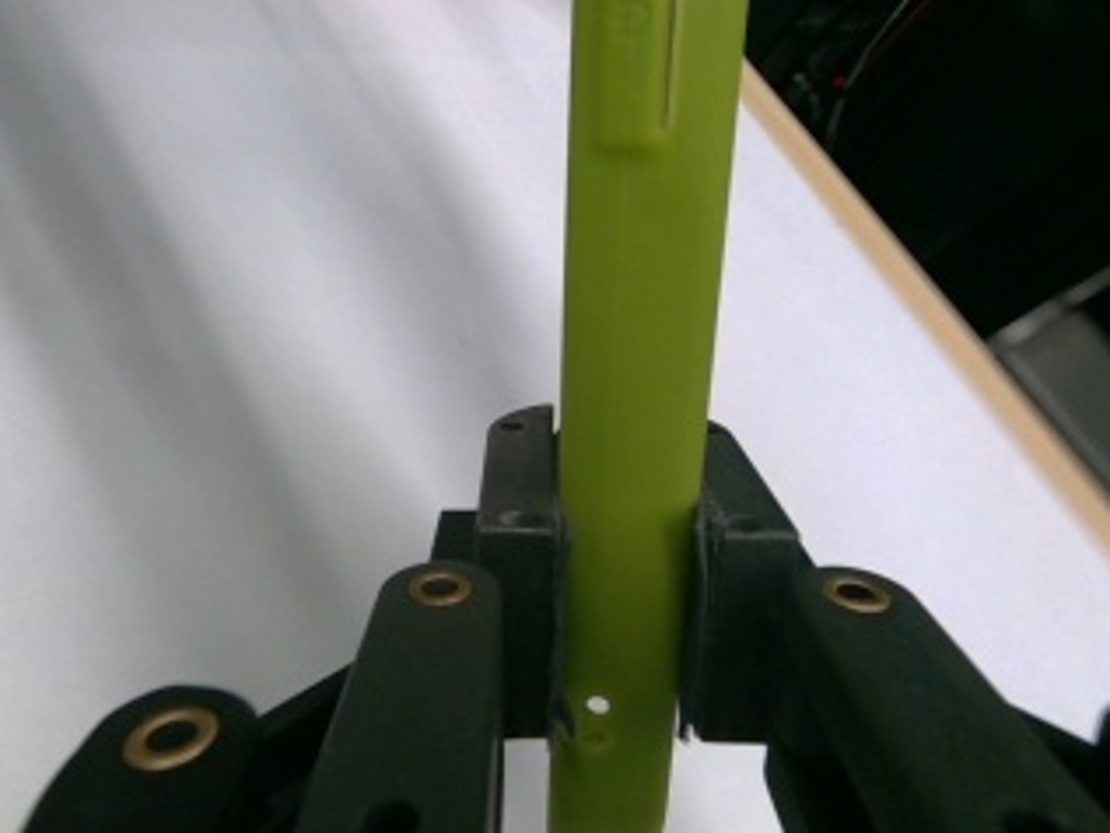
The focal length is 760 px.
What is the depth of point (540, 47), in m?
0.316
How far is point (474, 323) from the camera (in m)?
0.216
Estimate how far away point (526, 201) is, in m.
0.257
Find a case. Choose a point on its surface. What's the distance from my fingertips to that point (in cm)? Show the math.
Where the fingertips would meet: at (589, 457), depth ~ 11.2 cm
Case: at (646, 344), depth ~ 7.3 cm
Ahead = object depth - fingertip depth = 7.3 - 11.2 = -3.9 cm
Right of the fingertips ~ 0.2 cm
Down from the fingertips ~ -1.3 cm
Straight-line distance = sqrt(ahead**2 + right**2 + down**2) = sqrt((-3.9)**2 + 0.2**2 + (-1.3)**2) = 4.1 cm
